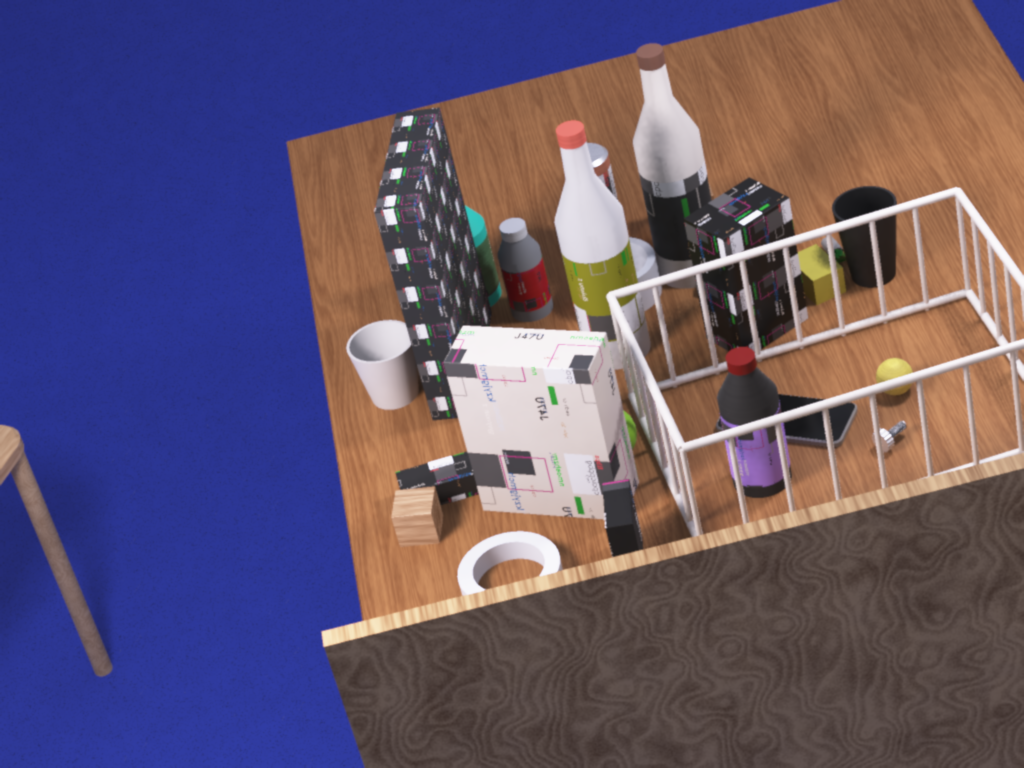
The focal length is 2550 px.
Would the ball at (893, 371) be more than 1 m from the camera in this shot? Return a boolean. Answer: true
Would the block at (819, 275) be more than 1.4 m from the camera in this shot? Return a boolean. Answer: true
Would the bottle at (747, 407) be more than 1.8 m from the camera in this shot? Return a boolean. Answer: true
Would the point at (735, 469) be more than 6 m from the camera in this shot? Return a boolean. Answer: false
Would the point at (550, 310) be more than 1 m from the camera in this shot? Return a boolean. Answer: true
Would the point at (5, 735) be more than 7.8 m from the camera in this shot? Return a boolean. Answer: false
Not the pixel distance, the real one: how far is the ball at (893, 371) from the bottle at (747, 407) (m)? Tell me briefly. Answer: Straight line: 0.22 m.
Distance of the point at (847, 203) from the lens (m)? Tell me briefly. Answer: About 2.88 m.
